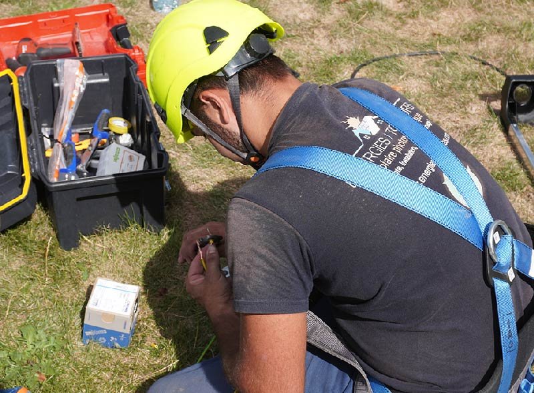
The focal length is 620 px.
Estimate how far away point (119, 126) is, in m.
4.18
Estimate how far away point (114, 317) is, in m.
3.12
